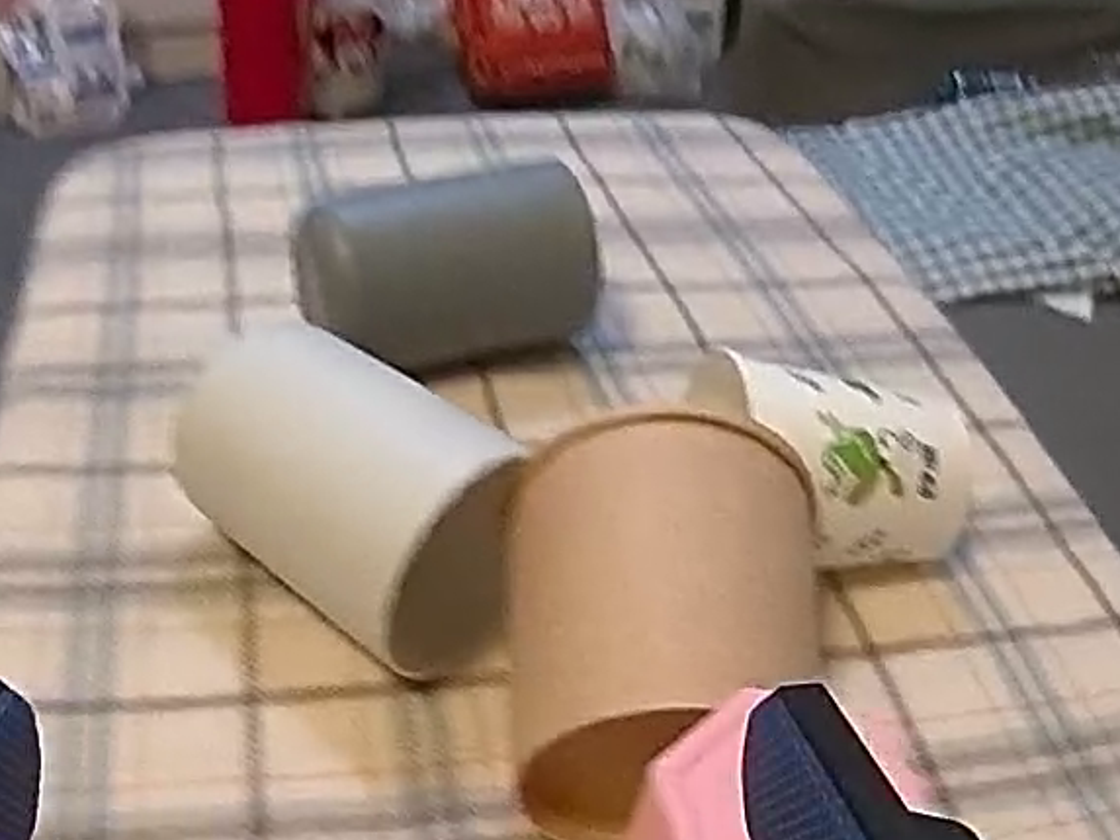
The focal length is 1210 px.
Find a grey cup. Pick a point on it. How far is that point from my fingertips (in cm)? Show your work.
Where the fingertips would meet: at (386, 700), depth ≈ 13.1 cm
Grey cup: at (454, 260), depth ≈ 42.3 cm
Ahead = object depth - fingertip depth = 42.3 - 13.1 = 29.2 cm
Right of the fingertips ≈ 2.3 cm
Down from the fingertips ≈ -7.9 cm
Straight-line distance = √(ahead² + right² + down²) = √(29.2² + 2.3² + (-7.9)²) = 30.3 cm
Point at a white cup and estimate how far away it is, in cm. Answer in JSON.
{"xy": [346, 499], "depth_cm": 31.5}
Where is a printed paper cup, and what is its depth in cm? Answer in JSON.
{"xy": [864, 460], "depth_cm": 33.3}
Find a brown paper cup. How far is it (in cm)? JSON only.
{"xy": [659, 596], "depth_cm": 26.4}
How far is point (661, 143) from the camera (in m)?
0.630
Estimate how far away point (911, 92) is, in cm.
113.6
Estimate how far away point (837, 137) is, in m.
1.055
